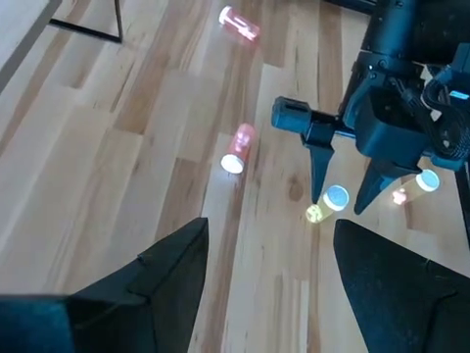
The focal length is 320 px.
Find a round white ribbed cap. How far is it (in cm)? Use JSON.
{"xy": [337, 195], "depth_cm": 33.3}
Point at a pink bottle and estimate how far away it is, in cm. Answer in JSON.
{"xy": [232, 161], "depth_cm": 37.5}
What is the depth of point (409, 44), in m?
0.251
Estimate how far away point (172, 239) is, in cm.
8.5
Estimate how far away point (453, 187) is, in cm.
45.8
